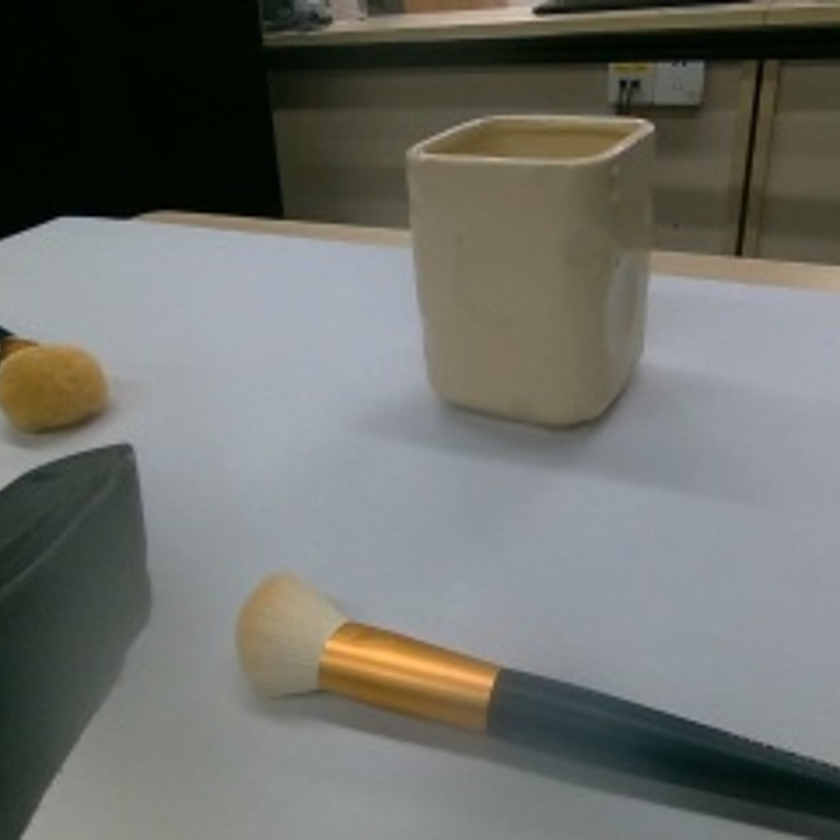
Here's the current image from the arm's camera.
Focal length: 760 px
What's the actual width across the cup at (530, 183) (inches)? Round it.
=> Around 4 in across.
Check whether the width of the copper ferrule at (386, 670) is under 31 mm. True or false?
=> True.
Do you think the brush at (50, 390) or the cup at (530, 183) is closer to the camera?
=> Closer: the cup
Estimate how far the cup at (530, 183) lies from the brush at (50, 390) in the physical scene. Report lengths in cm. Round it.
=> Roughly 23 cm in a straight line.
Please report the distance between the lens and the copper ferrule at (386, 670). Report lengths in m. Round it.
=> Estimated at 0.20 m.
